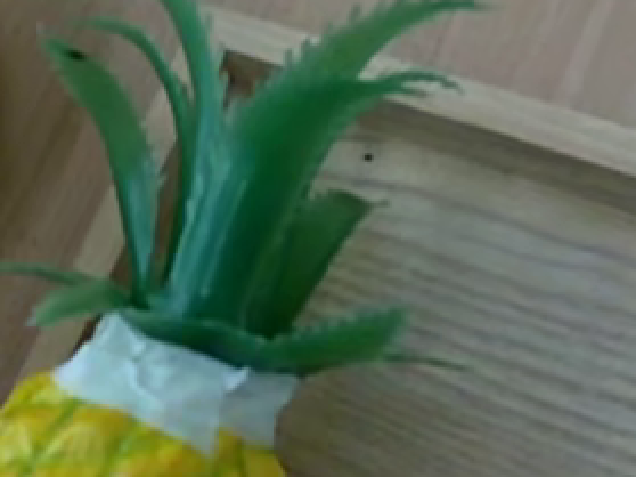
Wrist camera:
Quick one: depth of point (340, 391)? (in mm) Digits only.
169
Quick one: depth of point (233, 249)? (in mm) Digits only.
126
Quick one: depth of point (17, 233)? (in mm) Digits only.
196
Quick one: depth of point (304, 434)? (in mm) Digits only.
167
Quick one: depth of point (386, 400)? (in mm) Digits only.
168
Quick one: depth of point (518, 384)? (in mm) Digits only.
167
